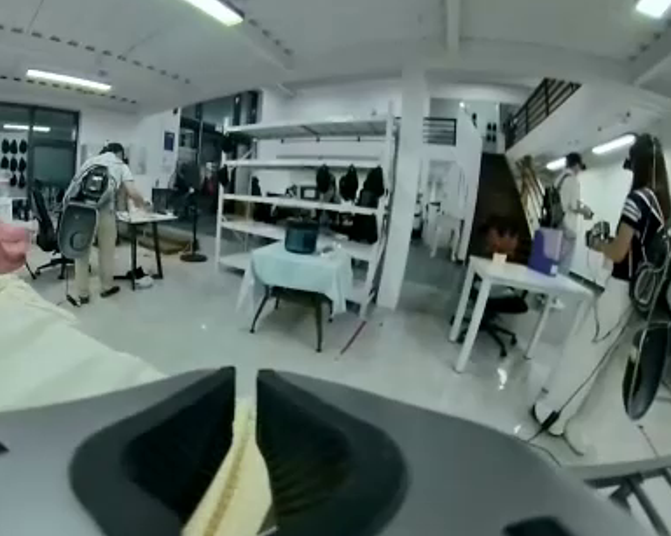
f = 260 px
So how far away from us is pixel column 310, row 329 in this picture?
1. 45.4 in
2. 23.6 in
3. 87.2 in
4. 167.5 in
3. 87.2 in
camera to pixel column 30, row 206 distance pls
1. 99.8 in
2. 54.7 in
1. 99.8 in
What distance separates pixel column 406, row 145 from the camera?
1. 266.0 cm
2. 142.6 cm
1. 266.0 cm
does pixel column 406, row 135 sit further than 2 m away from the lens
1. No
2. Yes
2. Yes
